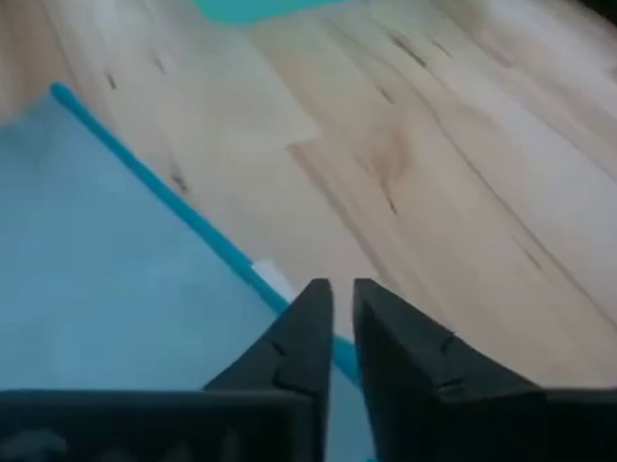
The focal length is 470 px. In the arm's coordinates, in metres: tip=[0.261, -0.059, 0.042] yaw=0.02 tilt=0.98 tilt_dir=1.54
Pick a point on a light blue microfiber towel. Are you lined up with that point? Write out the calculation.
Light blue microfiber towel: at (47, 279)
Where the gripper would land, going straight down: (313, 374)
Offset right in the image ≈ -0.098 m
Offset up in the image ≈ 0.032 m
Image right, in the arm's axes = (cos(yaw), sin(yaw)) = (cos(0.02), sin(0.02)) = (1.000, 0.020)
Image up, in the arm's axes = (-sin(yaw), cos(yaw)) = (-0.020, 1.000)
Move = offset right × image right + offset up × image up = -0.098 × (1.000, 0.020) + 0.032 × (-0.020, 1.000) = (-0.099, 0.030) m
New position = tip + move = (0.261, -0.059) + (-0.099, 0.030) = (0.162, -0.029) m
Distance to move = √((-0.099)² + 0.030²) = 0.103 m
Lined up (within 0.02 m)? 0.103 ≥ 0.02, so no
